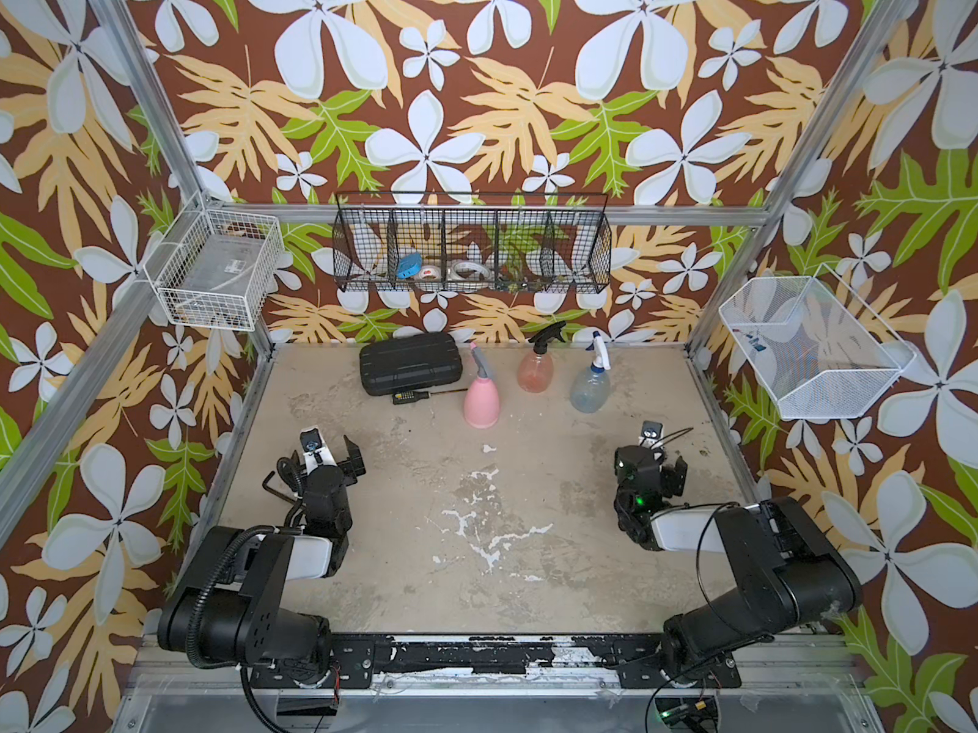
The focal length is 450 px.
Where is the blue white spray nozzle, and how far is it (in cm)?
(599, 348), 98.9 cm
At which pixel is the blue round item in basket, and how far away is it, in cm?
(408, 266), 96.8 cm
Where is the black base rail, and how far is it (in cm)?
(332, 664), 75.0 cm
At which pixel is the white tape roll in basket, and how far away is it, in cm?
(465, 270), 100.2 cm
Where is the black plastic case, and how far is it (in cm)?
(406, 363), 111.8 cm
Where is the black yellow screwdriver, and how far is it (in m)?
(398, 397), 1.092 m
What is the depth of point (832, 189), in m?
0.82
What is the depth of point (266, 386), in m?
1.14
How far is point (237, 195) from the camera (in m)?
0.94
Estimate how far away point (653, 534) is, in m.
0.69
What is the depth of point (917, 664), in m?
0.65
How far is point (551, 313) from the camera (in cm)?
119.3
